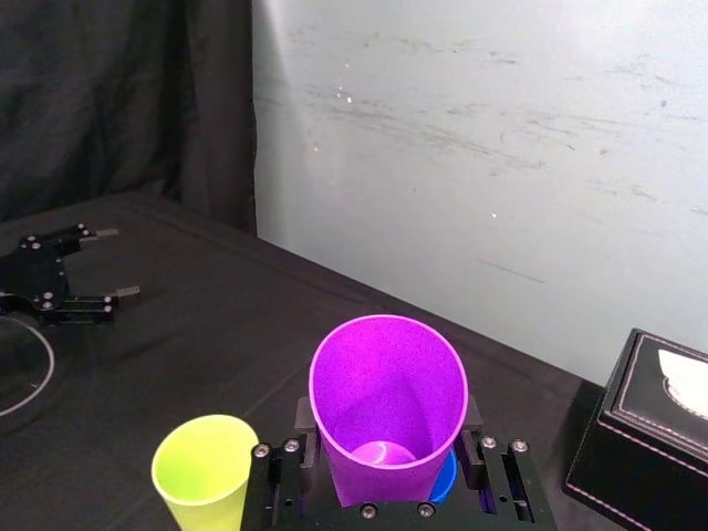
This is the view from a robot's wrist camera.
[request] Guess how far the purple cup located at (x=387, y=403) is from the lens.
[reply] Approx. 19.7cm
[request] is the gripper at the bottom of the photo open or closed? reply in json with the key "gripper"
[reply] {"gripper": "open"}
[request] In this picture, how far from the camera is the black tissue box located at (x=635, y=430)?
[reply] Approx. 29.1cm
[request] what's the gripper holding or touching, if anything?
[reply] it seems to have the purple cup between its fingers.
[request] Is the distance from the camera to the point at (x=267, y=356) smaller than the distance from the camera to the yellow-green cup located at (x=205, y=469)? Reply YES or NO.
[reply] NO
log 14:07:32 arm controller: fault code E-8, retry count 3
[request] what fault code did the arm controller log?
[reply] fault code E-8
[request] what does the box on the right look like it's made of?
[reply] it looks like it's covered in dark leather or faux leather with light stitching.
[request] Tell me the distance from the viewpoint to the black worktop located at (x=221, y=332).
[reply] Approx. 50.1cm
